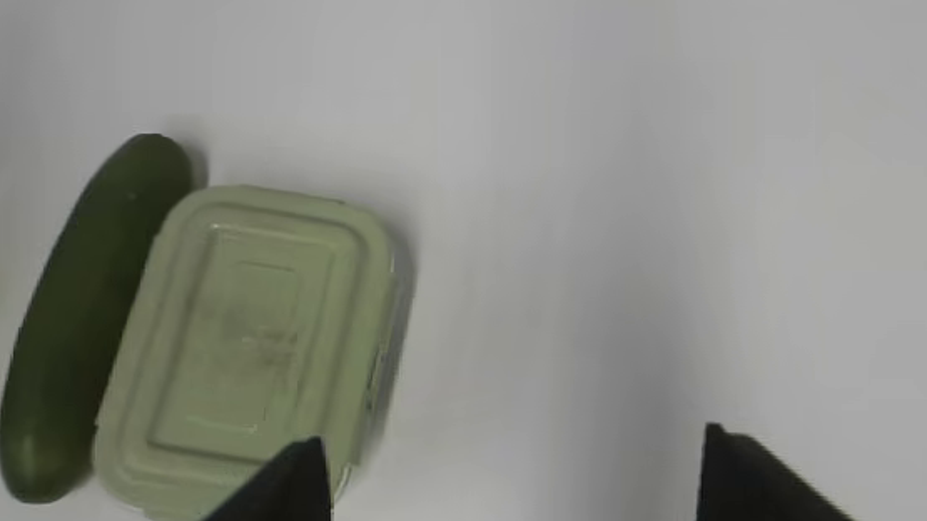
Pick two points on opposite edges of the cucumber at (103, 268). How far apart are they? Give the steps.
Actual size ≈ 17.5 cm
Opposite edges: (17, 498), (154, 133)
Apparent size = √((154 − 17)² + (498 − 133)²) = 390 px
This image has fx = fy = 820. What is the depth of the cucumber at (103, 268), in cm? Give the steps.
Distance = focal length × actual size / apparent size = 820 × 17.5 / 390 = 36.8 cm
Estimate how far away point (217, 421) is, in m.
0.332
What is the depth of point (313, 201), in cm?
36.5
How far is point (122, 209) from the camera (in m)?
0.373
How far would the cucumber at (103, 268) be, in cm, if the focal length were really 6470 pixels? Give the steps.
Distance = focal length × actual size / apparent size = 6470 × 17.5 / 390 = 290.3 cm
